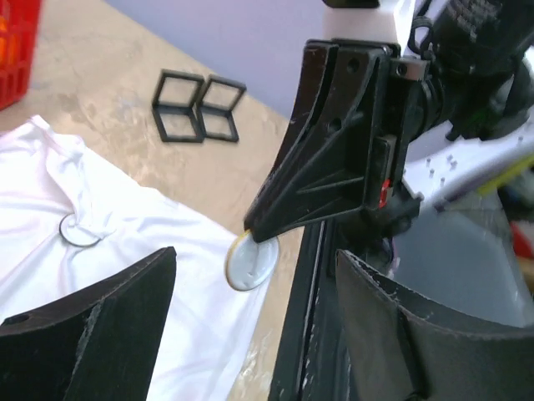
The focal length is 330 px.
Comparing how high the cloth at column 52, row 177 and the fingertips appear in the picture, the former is higher.
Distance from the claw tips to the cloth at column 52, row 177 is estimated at 0.315 meters.
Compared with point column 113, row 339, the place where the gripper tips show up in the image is higher.
